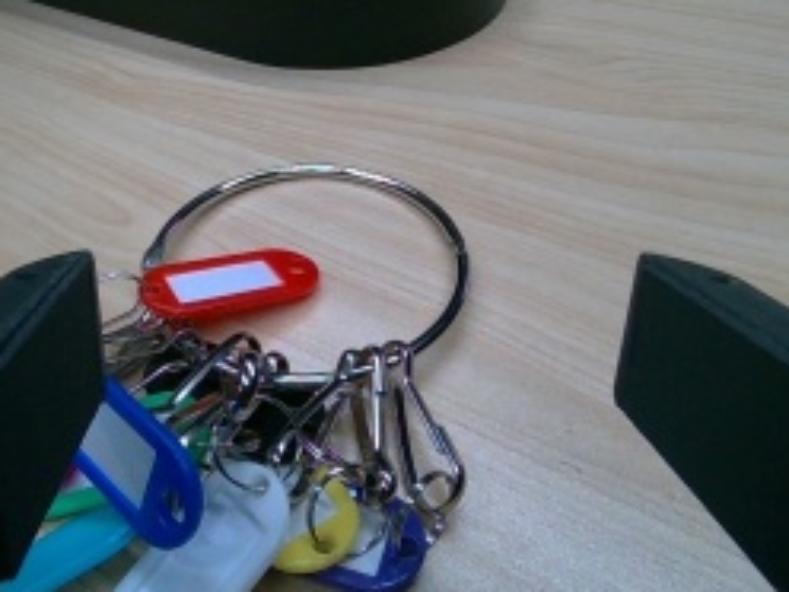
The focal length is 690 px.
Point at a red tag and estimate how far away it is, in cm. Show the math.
Pixel: (205, 291)
Edges: (141, 299), (317, 271)
Span in pixels = √((317 - 141)² + (299 - 271)²) = 178 px
Physical span ≈ 4.6 cm
Depth = focal length × physical span / span in pixels = 690 × 4.6 / 178 = 17.8 cm
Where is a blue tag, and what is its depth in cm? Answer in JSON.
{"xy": [135, 459], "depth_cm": 12.4}
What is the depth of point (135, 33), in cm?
29.3
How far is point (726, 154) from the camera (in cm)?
21.1
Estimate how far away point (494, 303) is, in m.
0.175
